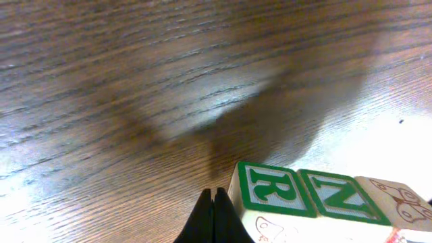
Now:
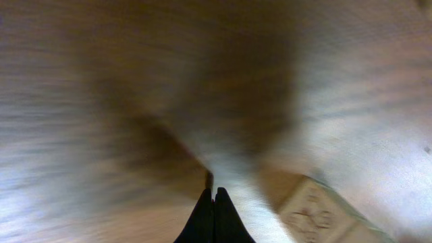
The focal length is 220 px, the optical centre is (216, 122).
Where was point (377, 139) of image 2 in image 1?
[346, 112]
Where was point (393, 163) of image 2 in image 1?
[366, 136]
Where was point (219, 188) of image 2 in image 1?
on the gripper
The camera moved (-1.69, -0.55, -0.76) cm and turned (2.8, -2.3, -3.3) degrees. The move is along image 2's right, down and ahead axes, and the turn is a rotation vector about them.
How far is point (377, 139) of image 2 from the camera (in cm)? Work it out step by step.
In image 1: (346, 112)
Lens distortion: small
Without the rotation = (346, 112) rotated by (-2.8, 2.3, 3.3) degrees = (358, 131)
Shift in x = 358 - 377 = -19 px
Pixels from centre = 358 - 216 = 142 px
Depth = (focal length · move right - pixels from centre · move ahead) / shift = (220 · (-1.69) - 142 · (-0.76)) / (-19) = (-371.8 - (-107.92)) / (-19) = -263.88 / (-19) = 13.9 cm
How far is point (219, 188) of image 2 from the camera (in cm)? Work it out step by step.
In image 1: it moves with the camera, so can't triangulate
Estimated depth ≈ 9.0 cm
